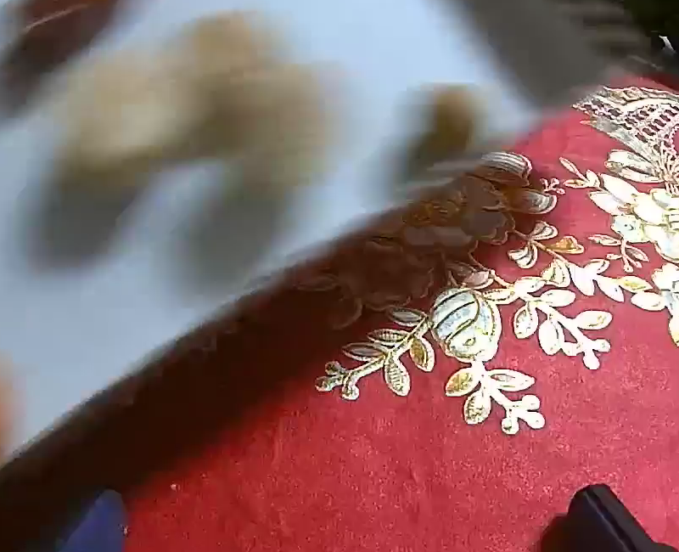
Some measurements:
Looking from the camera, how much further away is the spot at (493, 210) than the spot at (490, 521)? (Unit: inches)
2.8
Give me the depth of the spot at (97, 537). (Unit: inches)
3.5
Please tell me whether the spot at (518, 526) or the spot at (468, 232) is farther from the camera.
spot at (468, 232)
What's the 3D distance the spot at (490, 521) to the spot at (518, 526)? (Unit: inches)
0.3
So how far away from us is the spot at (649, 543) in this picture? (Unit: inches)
2.9
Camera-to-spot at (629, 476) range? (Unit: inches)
4.3
